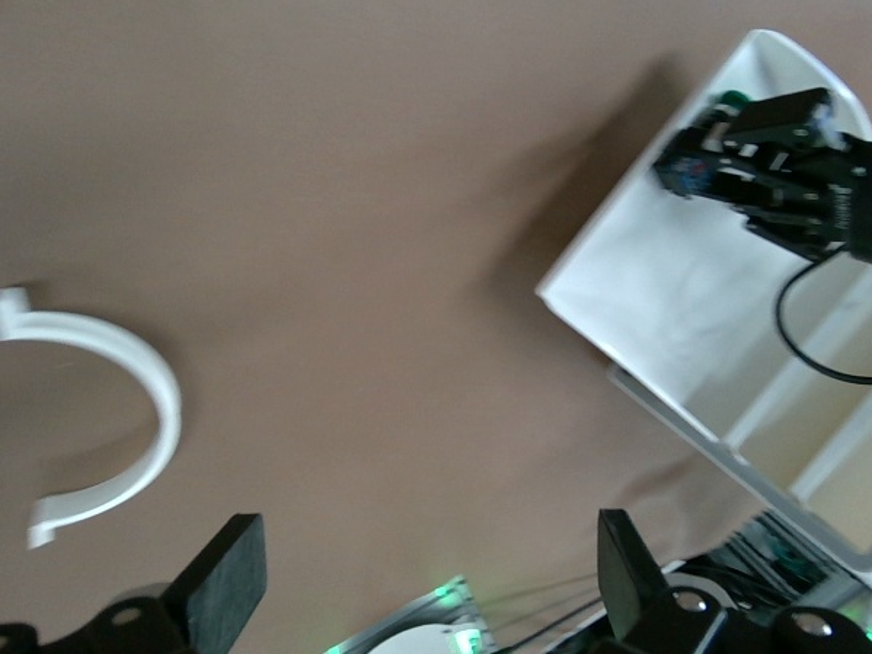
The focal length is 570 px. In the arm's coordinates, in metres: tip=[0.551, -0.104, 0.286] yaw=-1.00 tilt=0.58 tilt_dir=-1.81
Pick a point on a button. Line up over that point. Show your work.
Button: pixel (734, 99)
Going straight down, the gripper lands at: (282, 222)
Gap right in the picture ≈ 0.317 m
Gap up in the picture ≈ 0.071 m
Picture right, in the arm's axes = (cos(yaw), sin(yaw)) = (cos(-1.00), sin(-1.00)) = (0.540, -0.841)
Picture up, in the arm's axes = (-sin(yaw), cos(yaw)) = (0.841, 0.540)
Move = gap right × picture right + gap up × picture up = 0.317 × (0.540, -0.841) + 0.071 × (0.841, 0.540) = (0.231, -0.228) m
Target = tip + move = (0.551, -0.104) + (0.231, -0.228) = (0.782, -0.332) m
Length of the move = √(0.231² + (-0.228)²) = 0.325 m
Lined up already (within 0.02 m)? 0.325 ≥ 0.02, so no
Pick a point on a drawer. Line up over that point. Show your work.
Drawer: pixel (657, 321)
Going straight down, the gripper lands at: (282, 222)
Gap right in the picture ≈ 0.284 m
Gap up in the picture ≈ -0.110 m
Picture right, in the arm's axes = (cos(yaw), sin(yaw)) = (cos(-1.00), sin(-1.00)) = (0.540, -0.841)
Picture up, in the arm's axes = (-sin(yaw), cos(yaw)) = (0.841, 0.540)
Move = gap right × picture right + gap up × picture up = 0.284 × (0.540, -0.841) + (-0.110) × (0.841, 0.540) = (0.061, -0.298) m
Target = tip + move = (0.551, -0.104) + (0.061, -0.298) = (0.612, -0.402) m
Length of the move = √(0.061² + (-0.298)²) = 0.304 m
Lined up already (within 0.02 m)? 0.304 ≥ 0.02, so no
